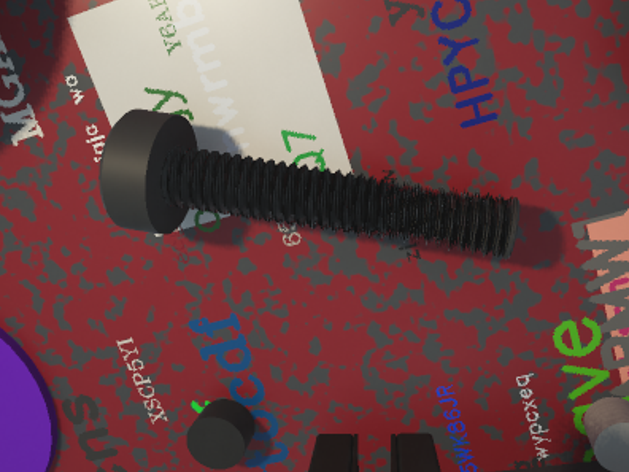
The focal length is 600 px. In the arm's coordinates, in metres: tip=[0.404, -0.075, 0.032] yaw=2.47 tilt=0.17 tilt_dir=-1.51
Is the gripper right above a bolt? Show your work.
Bolt: pixel (213, 181)
Going straight down, the gripper lands at: (406, 292)
Gap right in the image ≈ -0.057 m
Gap up in the image ≈ 0.044 m
Image right, in the arm's axes = (cos(yaw), sin(yaw)) = (cos(2.47), sin(2.47)) = (-0.783, 0.622)
Image up, in the arm's axes = (-sin(yaw), cos(yaw)) = (-0.622, -0.783)
Move = gap right × image right + gap up × image up = -0.057 × (-0.783, 0.622) + 0.044 × (-0.622, -0.783) = (0.017, -0.070) m
Goal = tip + move = (0.404, -0.075) + (0.017, -0.070) = (0.421, -0.145) m
Distance to move = √(0.017² + (-0.070)²) = 0.072 m
Lined up (within 0.02 m)? 0.072 ≥ 0.02, so no
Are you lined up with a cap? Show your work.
Cap: pixel (618, 436)
Going straight down, the gripper lands at: (406, 292)
Gap right in the image ≈ 0.073 m
Gap up in the image ≈ -0.042 m
Image right, in the arm's axes = (cos(yaw), sin(yaw)) = (cos(2.47), sin(2.47)) = (-0.783, 0.622)
Image up, in the arm's axes = (-sin(yaw), cos(yaw)) = (-0.622, -0.783)
Move = gap right × image right + gap up × image up = 0.073 × (-0.783, 0.622) + (-0.042) × (-0.622, -0.783) = (-0.031, 0.078) m
Goal = tip + move = (0.404, -0.075) + (-0.031, 0.078) = (0.373, 0.003) m
Distance to move = √((-0.031)² + 0.078²) = 0.084 m
Lined up (within 0.02 m)? 0.084 ≥ 0.02, so no
